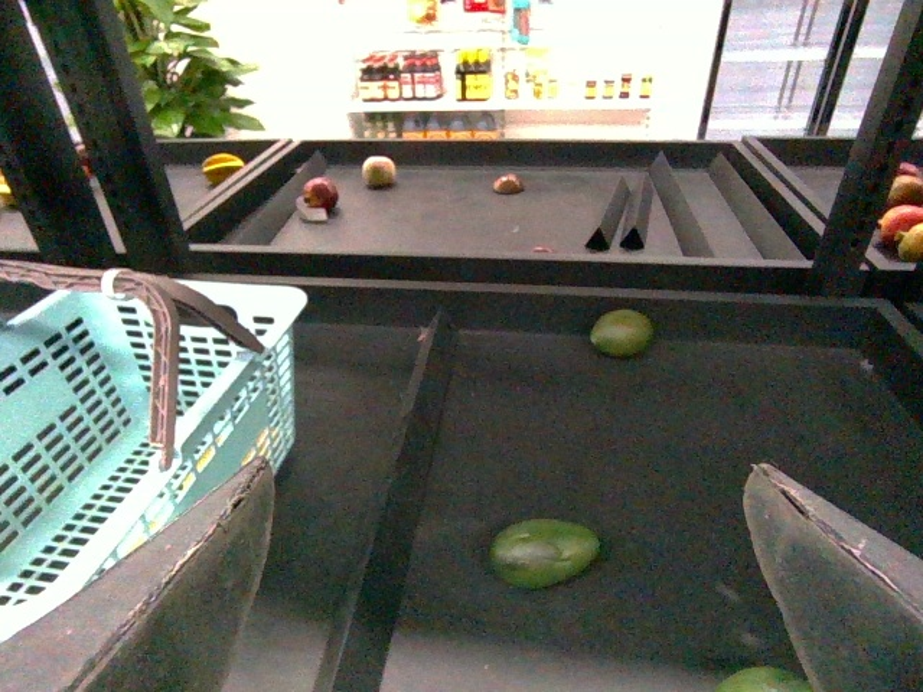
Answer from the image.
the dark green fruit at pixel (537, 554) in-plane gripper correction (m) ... 0.058 to the right, 0.343 down
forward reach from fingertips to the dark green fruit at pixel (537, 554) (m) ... 0.278
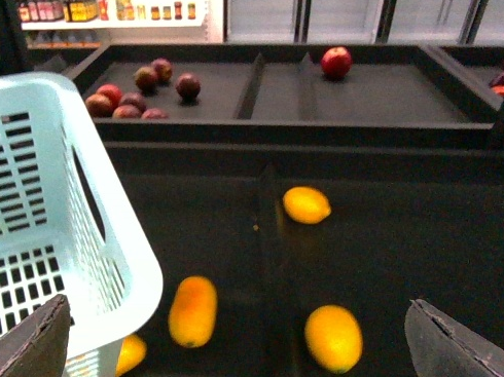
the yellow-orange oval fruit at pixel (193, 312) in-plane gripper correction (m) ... 0.022 to the left, 0.293 down
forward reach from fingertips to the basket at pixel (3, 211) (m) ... 0.342
